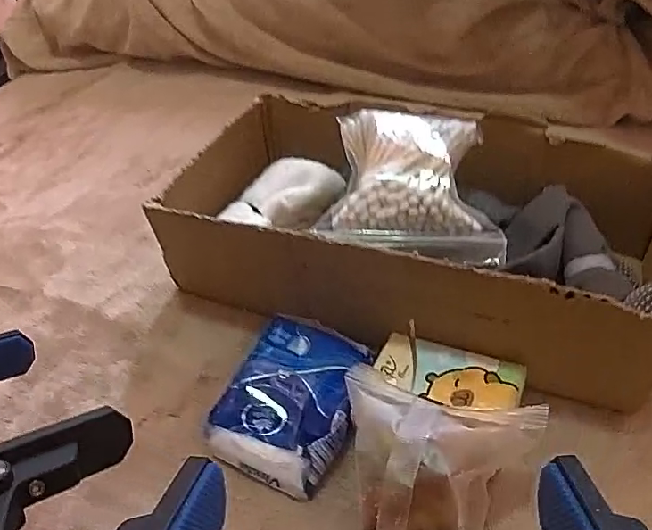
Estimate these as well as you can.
What's the distance to the spot at 227,521 from the camera position in millimetres?
Answer:
Depth: 218mm.
Of the two, the spot at 202,68 and the spot at 204,210, which is closest to the camera?
Answer:
The spot at 204,210, I think.
How far apart are the spot at 227,521 and the spot at 204,210 in real space, point to point in millimetres?
Answer:
That's roughly 171mm.
